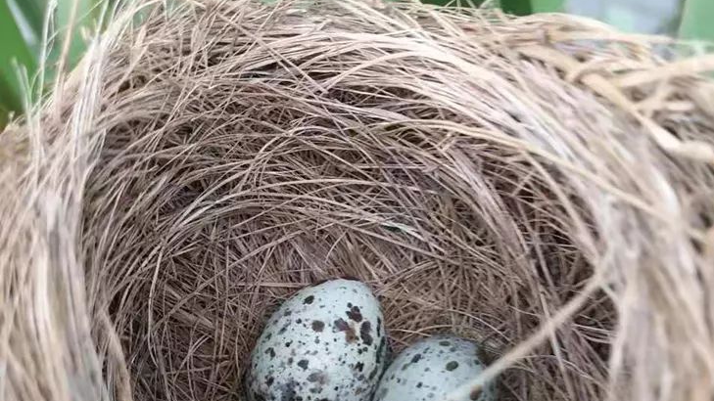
Give me the range from the camera to the nest cup interior near <323, 210>. Report lengths in inches. Tell me briefly.
Estimated at 6.5 in.
